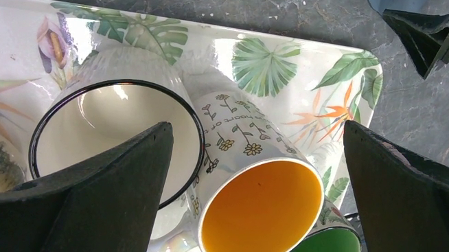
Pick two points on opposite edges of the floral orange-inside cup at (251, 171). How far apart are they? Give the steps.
Actual size ≈ 7.4 cm
Edges: (199, 171), (316, 171)
Apparent size = 316 − 199 = 117 px
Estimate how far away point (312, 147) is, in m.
0.348
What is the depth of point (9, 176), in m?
0.188
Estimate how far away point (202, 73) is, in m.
0.266
